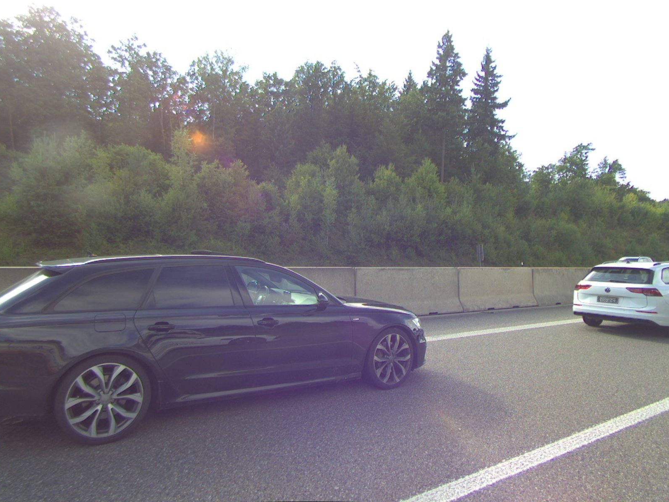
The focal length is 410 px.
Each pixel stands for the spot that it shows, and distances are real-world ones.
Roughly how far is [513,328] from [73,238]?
25.6 meters

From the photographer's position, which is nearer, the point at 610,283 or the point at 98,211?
the point at 610,283

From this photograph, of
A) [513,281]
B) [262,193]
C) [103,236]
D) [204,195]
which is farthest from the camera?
[262,193]

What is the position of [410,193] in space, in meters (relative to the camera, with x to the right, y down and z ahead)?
(8.45, -6.17, 46.61)

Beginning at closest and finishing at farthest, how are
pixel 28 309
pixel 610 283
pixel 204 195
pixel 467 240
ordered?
pixel 28 309
pixel 610 283
pixel 204 195
pixel 467 240

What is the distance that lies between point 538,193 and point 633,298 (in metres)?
70.2

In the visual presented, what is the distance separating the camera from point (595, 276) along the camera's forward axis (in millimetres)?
8937

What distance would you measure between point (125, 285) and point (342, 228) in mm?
35743

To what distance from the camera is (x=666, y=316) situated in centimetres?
816

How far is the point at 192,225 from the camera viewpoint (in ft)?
97.6

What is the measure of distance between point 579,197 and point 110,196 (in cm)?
7449

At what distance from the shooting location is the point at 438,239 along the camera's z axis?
44763mm

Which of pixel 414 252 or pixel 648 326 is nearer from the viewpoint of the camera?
pixel 648 326

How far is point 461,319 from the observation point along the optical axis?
9.45m

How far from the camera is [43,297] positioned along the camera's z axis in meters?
3.22

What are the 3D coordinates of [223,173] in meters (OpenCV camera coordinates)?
(-8.69, -5.81, 31.75)

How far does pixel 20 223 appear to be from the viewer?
24.4 metres

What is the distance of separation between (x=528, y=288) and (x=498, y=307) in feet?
7.48

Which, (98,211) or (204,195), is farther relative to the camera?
(204,195)

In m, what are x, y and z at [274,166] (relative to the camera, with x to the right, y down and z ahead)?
(-8.16, -10.97, 55.50)

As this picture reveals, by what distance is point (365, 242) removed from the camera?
35188mm

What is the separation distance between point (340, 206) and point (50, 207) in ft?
79.5

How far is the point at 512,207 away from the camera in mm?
63657
